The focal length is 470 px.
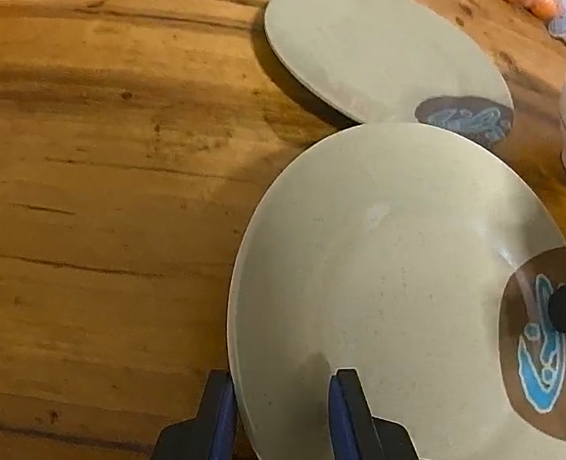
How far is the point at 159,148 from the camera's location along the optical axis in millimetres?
189

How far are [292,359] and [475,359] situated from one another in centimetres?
7.2

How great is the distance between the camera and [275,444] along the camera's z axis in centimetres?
11.6

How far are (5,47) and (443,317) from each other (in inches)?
9.49

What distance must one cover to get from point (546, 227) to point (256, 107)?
14.0cm

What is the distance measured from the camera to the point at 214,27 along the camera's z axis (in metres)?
0.244

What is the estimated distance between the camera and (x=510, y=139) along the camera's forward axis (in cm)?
26.3

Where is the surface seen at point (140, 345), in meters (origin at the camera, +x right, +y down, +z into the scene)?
(-0.046, 0.037, 0.146)

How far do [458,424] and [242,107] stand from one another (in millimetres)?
162

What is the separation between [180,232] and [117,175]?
0.036 meters

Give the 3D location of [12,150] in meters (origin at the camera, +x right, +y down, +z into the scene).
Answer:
(-0.111, -0.035, 0.171)

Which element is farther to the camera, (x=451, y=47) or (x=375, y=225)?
(x=451, y=47)

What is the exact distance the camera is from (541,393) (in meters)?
0.152

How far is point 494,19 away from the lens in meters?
0.366

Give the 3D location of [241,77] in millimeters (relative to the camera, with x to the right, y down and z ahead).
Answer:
(-20, -75, 225)

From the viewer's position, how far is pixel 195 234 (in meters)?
0.173

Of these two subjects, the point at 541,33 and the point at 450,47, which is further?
the point at 541,33

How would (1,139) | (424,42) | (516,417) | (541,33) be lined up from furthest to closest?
(541,33) > (424,42) > (1,139) > (516,417)

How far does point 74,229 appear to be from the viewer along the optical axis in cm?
16.1

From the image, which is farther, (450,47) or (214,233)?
(450,47)

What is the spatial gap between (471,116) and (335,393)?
185 mm

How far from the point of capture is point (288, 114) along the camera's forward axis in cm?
21.9

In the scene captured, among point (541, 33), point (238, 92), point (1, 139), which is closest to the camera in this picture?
point (1, 139)
